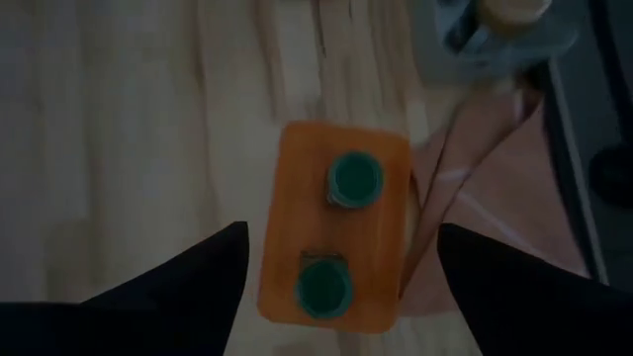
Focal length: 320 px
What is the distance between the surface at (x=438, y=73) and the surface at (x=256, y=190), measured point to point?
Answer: 242 mm
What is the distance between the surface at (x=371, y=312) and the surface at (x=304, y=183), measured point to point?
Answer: 160 mm
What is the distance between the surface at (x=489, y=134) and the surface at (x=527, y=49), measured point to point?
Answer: 92 mm
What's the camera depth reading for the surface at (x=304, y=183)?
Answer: 366 mm
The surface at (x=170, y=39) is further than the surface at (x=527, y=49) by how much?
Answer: 70 mm
